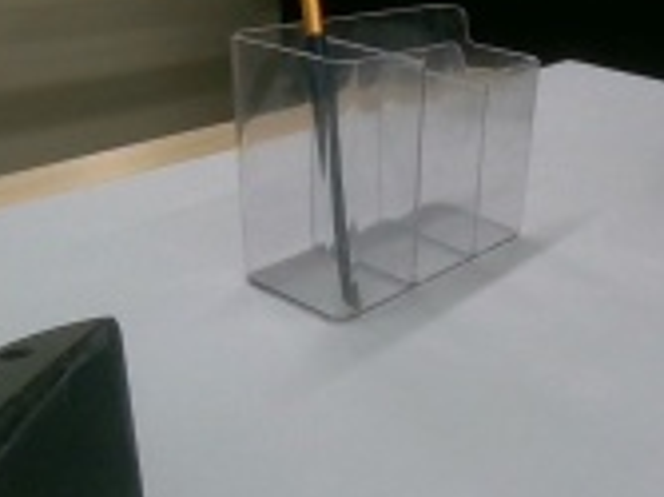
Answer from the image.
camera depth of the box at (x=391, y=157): 12.8 inches
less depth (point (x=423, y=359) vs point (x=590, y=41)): point (x=423, y=359)
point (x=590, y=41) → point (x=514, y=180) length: 43.2 inches
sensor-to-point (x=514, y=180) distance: 15.4 inches
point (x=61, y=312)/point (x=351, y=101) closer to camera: point (x=351, y=101)
